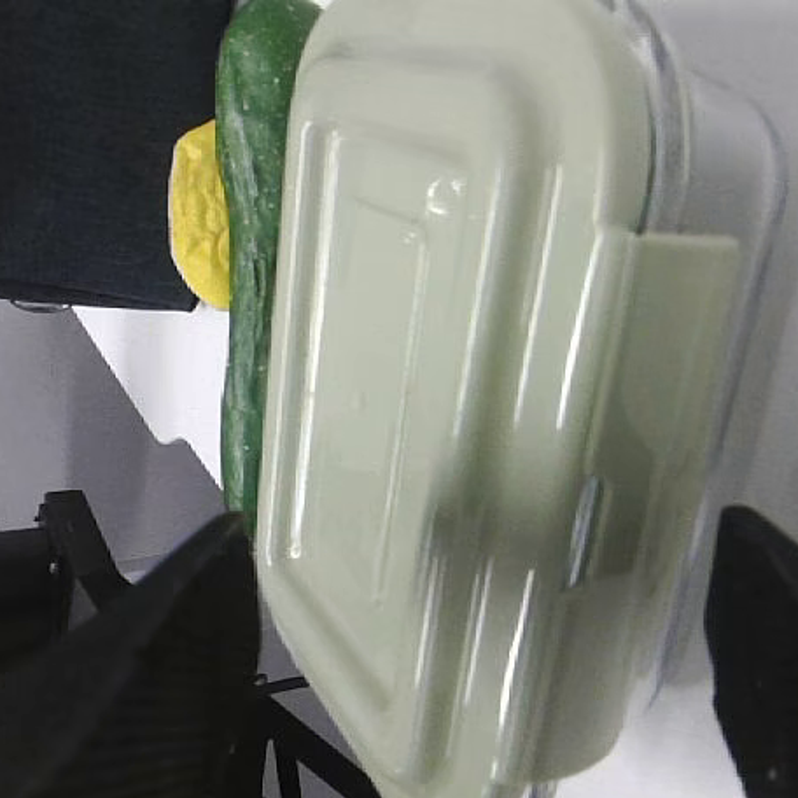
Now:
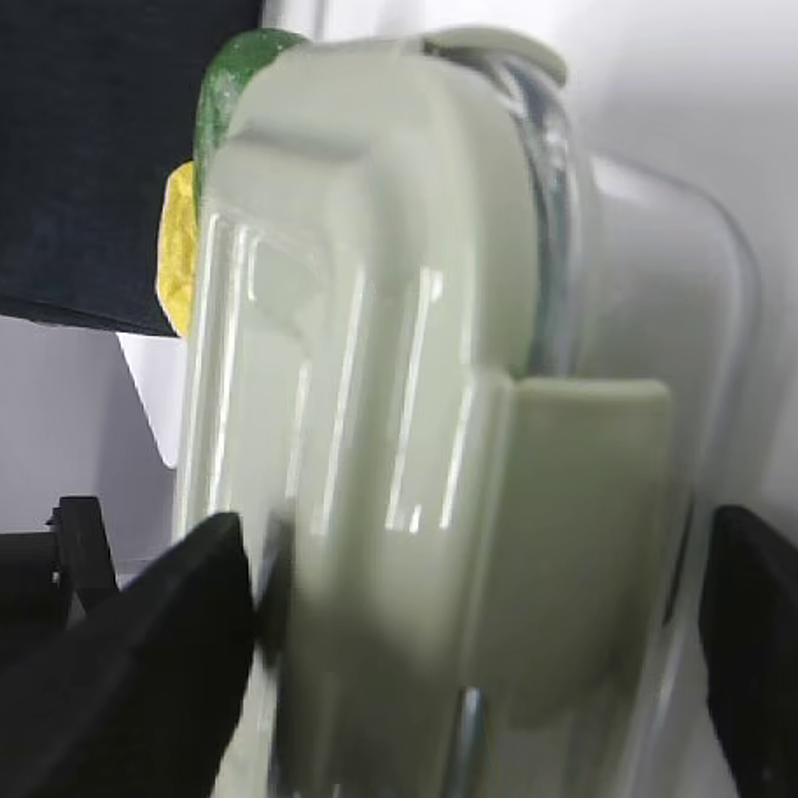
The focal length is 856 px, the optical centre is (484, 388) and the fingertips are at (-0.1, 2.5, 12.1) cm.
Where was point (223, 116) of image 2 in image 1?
[244, 74]
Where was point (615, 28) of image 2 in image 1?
out of view
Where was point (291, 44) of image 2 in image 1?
[300, 5]
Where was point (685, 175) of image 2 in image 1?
[726, 81]
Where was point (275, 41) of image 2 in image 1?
[285, 2]
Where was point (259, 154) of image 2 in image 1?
[354, 68]
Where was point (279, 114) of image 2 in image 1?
[378, 30]
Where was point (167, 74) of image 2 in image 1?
[153, 55]
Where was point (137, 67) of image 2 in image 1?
[125, 49]
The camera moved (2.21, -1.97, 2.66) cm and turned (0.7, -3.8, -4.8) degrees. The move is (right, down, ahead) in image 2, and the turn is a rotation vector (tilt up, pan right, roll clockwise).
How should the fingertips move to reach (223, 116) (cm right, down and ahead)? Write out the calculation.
Same point in image 1: (244, 74)
Lens distortion: small
Without the rotation = (244, 74) rotated by (-0.7, 3.8, 4.8) degrees = (331, 74)
Disparity in x = 331 - 223 = 108 px
Pixels from centre = 331 - 484 = -153 px
Depth = (focal length * move right - pixels from centre * move ahead) / disparity = (856 * 2.21 - (-153) * 2.66) / 108 = (1891.76 - (-406.98)) / 108 = 2298.74 / 108 = 21.3 cm
Right of the camera = (x - centre x) * depth / focal length = (223 - 484) * 21.3 / 856 = -6.5 cm
Down from the camera = (y - centre y) * depth / focal length = (116 - 388) * 21.3 / 856 = -6.8 cm
From the fingertips = (right, down, depth) - fingertips = (-6.5, -6.8, 21.3) - (-0.1, 2.5, 12.1) = (-6.4, -9.3, 9.2) cm
Between the fingers? no
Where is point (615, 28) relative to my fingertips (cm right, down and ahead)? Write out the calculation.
Same point in image 1: out of view, so can't triangulate
Estimated depth ~ 14.7 cm
Right of the camera = (x - centre x) * depth / focal length = (615 - 484) * 14.7 / 856 = 2.2 cm
Down from the camera = (y - centre y) * depth / focal length = (28 - 388) * 14.7 / 856 = -6.2 cm
From the fingertips = (right, down, depth) - fingertips = (2.2, -6.2, 14.7) - (-0.1, 2.5, 12.1) = (2.3, -8.7, 2.6) cm
Between the fingers? no
